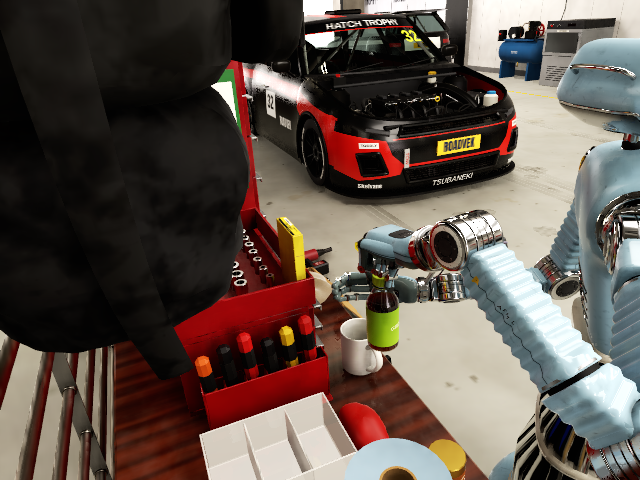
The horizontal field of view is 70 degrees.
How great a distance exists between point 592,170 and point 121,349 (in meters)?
1.063

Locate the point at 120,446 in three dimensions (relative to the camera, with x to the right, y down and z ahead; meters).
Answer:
(-0.366, 0.379, 0.837)

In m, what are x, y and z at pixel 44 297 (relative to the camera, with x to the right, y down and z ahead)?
(-0.252, 0.053, 0.418)

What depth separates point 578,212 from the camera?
0.884m

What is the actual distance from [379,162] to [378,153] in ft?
0.386

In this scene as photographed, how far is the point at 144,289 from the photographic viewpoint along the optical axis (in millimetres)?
387

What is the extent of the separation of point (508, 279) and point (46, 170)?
1.558 ft

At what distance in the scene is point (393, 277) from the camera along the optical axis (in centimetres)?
77.8

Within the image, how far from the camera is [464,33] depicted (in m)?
11.559

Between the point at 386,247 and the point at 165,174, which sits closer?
the point at 165,174

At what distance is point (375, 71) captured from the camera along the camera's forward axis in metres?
4.315

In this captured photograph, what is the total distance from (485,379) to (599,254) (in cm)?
133.1

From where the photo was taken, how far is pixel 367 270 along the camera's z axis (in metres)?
0.751

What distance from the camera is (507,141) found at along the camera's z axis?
3.953 meters

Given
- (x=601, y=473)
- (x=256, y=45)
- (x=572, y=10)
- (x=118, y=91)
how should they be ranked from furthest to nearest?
1. (x=572, y=10)
2. (x=601, y=473)
3. (x=256, y=45)
4. (x=118, y=91)

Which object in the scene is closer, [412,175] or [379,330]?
[379,330]

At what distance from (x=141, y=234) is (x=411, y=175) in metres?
3.583

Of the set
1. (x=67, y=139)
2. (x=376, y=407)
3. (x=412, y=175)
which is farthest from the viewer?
(x=412, y=175)

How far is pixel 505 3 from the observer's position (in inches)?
406.47

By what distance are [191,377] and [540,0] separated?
36.669ft

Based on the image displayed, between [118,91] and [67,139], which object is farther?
[118,91]

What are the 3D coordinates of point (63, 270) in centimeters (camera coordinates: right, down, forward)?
(-23.3, 2.8, 41.4)

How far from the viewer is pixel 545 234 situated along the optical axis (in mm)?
3116
